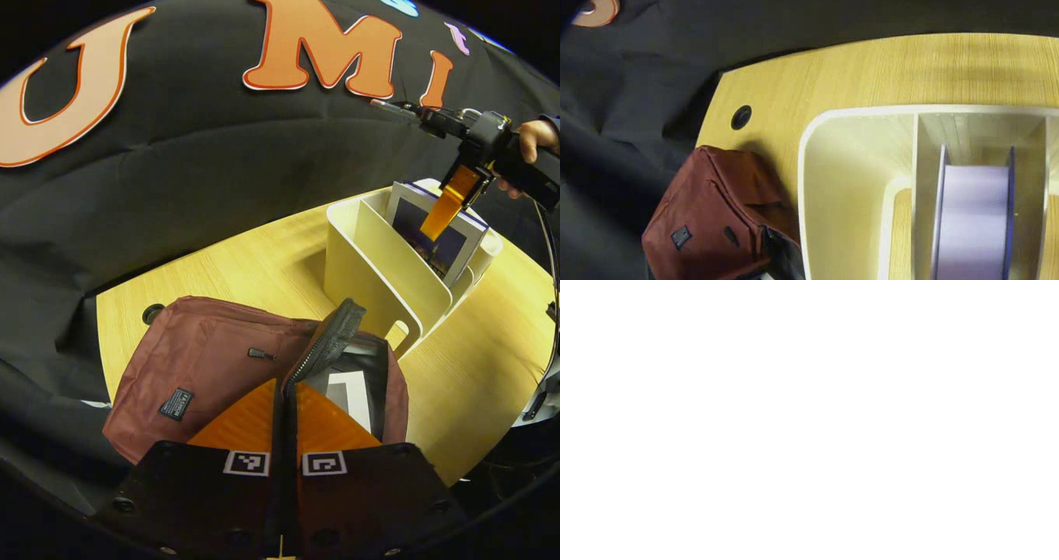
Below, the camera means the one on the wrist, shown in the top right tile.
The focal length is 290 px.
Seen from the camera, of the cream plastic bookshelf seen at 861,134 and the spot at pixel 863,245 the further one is the spot at pixel 863,245.
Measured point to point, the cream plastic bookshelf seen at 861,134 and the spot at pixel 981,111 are 9.2 cm apart.
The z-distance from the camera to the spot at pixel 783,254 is 36.2 cm.
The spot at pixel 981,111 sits 14.8 cm from the camera.
